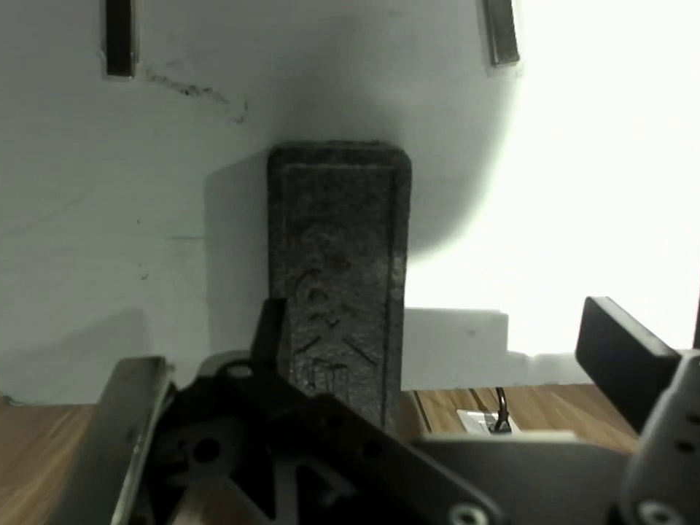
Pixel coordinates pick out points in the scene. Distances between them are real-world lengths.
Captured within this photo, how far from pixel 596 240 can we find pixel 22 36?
233 mm

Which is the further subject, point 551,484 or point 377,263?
point 377,263

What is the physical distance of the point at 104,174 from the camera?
8.15 inches

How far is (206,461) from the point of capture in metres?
0.12

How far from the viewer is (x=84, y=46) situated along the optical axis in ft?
0.65

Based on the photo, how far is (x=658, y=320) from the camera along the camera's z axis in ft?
0.73

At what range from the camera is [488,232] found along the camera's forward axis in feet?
0.70

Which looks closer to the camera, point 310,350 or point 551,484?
point 551,484

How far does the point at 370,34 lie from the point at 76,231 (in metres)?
0.14

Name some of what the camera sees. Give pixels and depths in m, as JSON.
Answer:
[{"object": "white tabletop", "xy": [86, 174], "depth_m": 0.207}, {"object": "eraser", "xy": [340, 219], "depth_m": 0.183}]

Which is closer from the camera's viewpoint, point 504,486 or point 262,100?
point 504,486

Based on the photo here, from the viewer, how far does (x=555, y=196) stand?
21.1 centimetres

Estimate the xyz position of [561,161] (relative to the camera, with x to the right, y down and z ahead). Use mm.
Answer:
(81, -39, 208)

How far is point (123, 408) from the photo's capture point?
0.324 feet

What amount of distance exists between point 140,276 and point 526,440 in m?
0.17

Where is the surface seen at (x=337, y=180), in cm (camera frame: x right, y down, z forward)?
(-0.4, -2.8, 18.1)

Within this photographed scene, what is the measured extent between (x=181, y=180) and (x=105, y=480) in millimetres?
144

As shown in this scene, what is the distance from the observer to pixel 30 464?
25.34 inches
